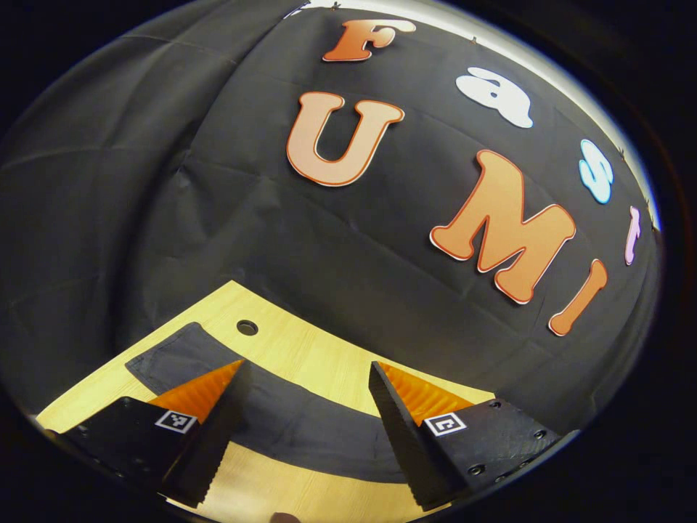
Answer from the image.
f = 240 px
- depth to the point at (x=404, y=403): 94 mm
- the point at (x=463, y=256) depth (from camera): 541 mm
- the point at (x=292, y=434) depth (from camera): 309 mm
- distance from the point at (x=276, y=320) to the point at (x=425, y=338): 463 mm
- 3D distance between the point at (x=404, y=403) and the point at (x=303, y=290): 652 mm
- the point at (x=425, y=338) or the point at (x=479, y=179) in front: the point at (x=479, y=179)
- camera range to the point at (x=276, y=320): 639 mm
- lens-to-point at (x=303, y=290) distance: 721 mm
